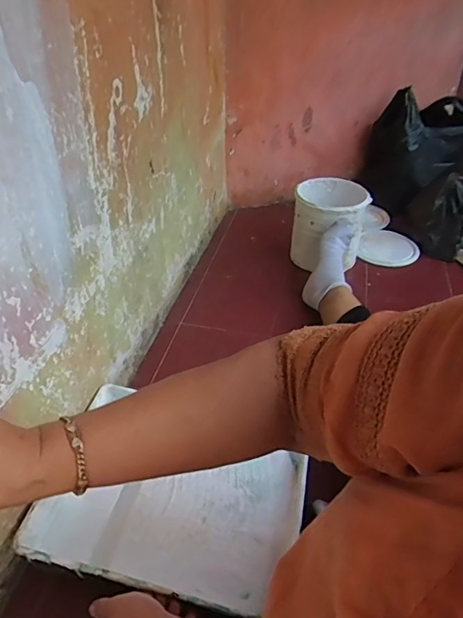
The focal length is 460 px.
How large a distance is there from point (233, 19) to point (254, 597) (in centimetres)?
115.8

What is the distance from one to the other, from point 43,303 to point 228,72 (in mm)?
848

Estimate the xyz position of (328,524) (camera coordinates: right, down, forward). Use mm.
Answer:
(77, 171, 362)

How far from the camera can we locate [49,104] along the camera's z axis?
1.740 feet

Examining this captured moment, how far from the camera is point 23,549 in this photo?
1.812 feet

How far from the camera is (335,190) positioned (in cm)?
118.7

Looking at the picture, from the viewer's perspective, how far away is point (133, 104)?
0.729 meters

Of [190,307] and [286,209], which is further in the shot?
[286,209]

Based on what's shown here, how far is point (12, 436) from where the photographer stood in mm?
300

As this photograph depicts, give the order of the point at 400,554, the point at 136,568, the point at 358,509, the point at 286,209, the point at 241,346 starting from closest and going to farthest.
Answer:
the point at 400,554 → the point at 358,509 → the point at 136,568 → the point at 241,346 → the point at 286,209

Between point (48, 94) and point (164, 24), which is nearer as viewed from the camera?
point (48, 94)

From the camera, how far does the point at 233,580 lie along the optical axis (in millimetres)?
581

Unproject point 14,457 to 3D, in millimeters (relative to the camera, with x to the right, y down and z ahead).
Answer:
(-138, 94, 289)

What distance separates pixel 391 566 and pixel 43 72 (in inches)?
22.42

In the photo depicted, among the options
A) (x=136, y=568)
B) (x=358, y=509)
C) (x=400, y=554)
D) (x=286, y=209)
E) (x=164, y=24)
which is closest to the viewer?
(x=400, y=554)

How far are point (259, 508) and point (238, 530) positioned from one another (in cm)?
4.6

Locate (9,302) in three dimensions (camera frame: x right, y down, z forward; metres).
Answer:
(-0.252, -0.007, 0.517)

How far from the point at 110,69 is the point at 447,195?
923mm

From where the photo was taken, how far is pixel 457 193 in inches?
46.70

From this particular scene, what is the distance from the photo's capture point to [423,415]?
0.825 ft

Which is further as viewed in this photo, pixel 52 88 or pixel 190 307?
pixel 190 307

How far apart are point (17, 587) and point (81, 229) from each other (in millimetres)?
475

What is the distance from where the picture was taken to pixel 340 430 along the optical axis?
12.19 inches
